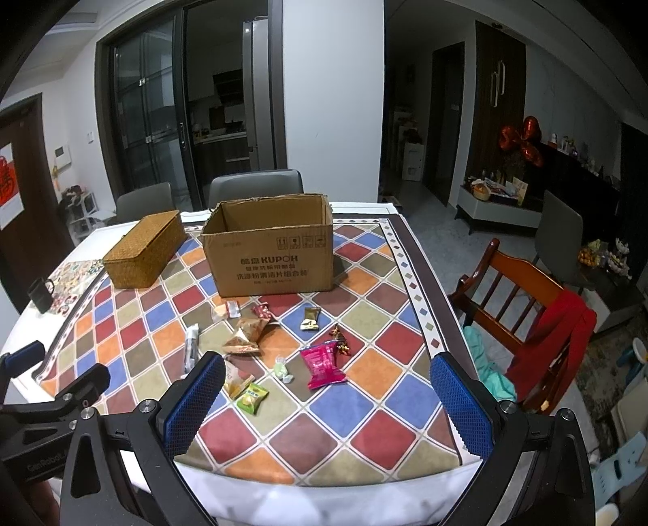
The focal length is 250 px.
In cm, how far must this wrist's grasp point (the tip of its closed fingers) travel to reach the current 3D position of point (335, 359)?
25.5

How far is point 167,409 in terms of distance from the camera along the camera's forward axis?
62 millimetres

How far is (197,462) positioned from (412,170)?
152.56 inches

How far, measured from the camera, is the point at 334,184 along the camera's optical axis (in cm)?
154.6

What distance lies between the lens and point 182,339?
395mm

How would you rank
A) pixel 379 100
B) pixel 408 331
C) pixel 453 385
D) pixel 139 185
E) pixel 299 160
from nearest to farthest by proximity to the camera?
pixel 453 385 → pixel 408 331 → pixel 379 100 → pixel 299 160 → pixel 139 185

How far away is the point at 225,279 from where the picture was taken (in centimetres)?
44.9

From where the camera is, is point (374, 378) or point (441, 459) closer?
point (441, 459)

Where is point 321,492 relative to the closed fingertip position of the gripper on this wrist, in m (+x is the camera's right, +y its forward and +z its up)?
(-0.009, 0.088, -0.218)

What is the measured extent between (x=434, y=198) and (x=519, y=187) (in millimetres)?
1175

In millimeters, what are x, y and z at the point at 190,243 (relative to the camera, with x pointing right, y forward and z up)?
(-409, 662, 106)

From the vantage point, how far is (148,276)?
1.639 feet

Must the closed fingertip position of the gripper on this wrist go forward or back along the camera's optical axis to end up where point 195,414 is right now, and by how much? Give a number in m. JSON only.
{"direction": "back", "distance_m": 0.055}

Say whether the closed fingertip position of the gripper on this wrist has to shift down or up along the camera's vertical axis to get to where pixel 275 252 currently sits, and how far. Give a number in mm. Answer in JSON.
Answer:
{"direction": "up", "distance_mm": 81}

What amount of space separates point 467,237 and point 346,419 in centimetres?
235.0

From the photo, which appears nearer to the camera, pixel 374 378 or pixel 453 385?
pixel 453 385

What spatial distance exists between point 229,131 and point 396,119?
2625 millimetres

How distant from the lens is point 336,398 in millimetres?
323

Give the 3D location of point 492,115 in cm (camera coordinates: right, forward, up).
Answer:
(162.1, 165.7, 160.7)

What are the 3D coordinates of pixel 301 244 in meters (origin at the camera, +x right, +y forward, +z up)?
(-0.043, 0.414, 0.058)

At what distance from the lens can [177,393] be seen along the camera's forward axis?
0.07 metres

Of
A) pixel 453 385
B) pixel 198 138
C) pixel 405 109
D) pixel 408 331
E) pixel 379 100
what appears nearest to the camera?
pixel 453 385

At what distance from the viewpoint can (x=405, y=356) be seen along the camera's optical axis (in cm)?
37.4

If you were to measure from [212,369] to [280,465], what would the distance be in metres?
0.24

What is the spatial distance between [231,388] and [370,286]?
328 mm

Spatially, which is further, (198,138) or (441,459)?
(198,138)

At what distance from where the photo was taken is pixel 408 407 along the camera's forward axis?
0.31 meters
